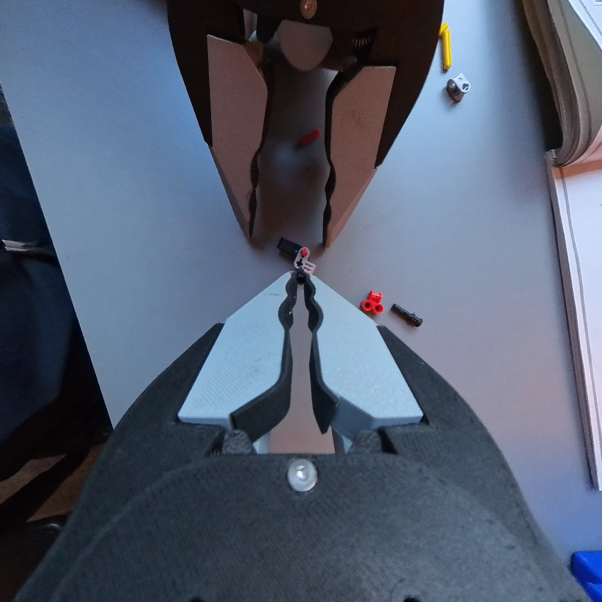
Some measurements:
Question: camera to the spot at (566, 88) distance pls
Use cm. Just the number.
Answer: 16.6

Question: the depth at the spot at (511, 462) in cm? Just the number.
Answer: 20.7

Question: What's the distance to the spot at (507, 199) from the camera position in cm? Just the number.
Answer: 18.9

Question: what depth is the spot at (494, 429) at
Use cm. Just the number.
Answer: 20.4

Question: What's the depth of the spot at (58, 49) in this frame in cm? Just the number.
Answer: 17.3

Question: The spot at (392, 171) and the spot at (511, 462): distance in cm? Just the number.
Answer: 25.1

